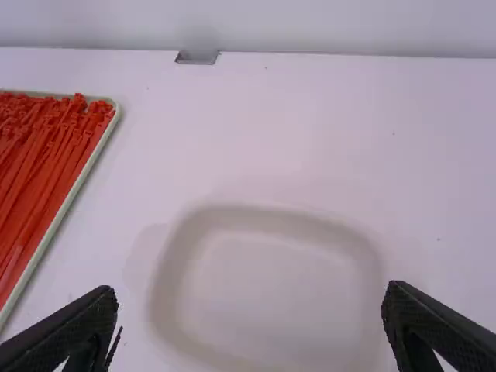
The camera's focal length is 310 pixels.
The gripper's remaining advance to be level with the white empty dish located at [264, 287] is 13.6 centimetres.
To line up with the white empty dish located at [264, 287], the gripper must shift right.
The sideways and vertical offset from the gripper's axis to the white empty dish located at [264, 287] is 1.3 centimetres right and 12.4 centimetres down.
